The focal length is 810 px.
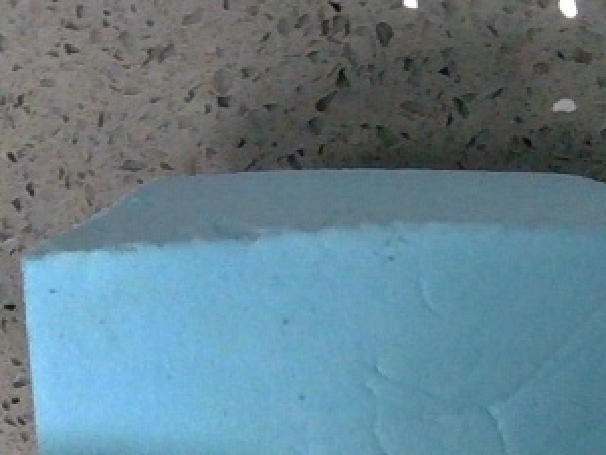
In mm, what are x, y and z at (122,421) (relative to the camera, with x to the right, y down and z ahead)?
(-14, 15, 61)

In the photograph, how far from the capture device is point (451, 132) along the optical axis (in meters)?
0.121

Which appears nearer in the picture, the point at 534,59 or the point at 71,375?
the point at 71,375

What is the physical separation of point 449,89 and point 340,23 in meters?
0.019

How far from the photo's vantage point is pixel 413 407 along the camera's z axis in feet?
0.193

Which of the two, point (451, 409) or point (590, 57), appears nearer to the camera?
point (451, 409)

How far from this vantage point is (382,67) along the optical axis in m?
0.122

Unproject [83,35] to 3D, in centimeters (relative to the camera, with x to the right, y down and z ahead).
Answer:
(-3.5, -3.0, 12.7)

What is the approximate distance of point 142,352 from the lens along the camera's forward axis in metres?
0.060

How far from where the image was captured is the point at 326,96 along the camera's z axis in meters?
0.123

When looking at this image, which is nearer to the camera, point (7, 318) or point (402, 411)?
point (402, 411)

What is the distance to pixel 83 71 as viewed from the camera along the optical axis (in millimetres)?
127

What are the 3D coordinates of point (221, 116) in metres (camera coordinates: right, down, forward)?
(-0.013, -0.017, 0.125)

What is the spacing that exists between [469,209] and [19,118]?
8.8cm

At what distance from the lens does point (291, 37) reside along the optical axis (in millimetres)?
123

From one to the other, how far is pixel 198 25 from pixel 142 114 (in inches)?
0.65

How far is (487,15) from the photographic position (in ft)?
0.392

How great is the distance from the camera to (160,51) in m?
0.125

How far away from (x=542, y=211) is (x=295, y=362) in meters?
0.024
